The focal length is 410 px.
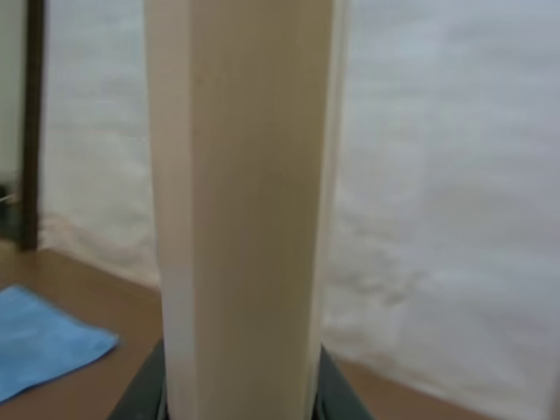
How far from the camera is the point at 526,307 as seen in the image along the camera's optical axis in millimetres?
483

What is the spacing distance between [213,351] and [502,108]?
1.674 feet

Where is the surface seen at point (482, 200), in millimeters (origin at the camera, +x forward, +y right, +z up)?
(498, 230, 10)

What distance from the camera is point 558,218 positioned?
466 millimetres

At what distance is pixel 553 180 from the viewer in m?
0.466

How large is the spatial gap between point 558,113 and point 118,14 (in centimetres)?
73.1

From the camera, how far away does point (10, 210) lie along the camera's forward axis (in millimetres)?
1253

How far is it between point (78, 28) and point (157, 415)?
97.4cm

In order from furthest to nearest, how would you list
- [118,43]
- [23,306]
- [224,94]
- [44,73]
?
1. [44,73]
2. [118,43]
3. [23,306]
4. [224,94]

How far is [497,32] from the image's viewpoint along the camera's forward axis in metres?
0.478

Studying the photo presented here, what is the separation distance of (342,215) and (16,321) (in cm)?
51.0

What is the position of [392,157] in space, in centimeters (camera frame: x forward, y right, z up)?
(54.3, 14.0, 6.6)

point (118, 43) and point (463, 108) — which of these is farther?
point (118, 43)

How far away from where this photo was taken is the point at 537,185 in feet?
1.550

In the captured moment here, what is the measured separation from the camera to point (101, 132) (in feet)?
2.720

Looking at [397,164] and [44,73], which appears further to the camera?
[44,73]

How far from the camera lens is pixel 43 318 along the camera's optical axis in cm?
60.0

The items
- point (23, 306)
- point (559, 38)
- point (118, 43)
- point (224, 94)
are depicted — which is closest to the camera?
point (224, 94)

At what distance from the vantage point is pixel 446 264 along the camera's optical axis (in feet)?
1.706

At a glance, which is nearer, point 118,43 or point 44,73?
point 118,43

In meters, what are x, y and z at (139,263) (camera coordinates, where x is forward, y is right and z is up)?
(0.790, -0.279, -0.106)

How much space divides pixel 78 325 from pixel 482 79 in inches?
24.92

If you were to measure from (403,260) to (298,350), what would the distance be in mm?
507
